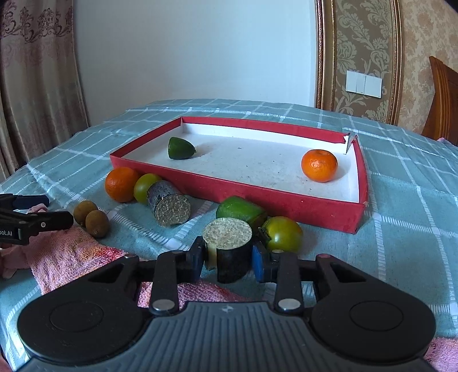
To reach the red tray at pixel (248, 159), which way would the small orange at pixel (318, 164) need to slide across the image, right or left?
left

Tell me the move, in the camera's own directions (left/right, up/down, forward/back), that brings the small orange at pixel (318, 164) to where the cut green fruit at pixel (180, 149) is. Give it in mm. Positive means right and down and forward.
[-170, -29, +64]

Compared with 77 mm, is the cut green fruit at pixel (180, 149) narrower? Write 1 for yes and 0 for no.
1

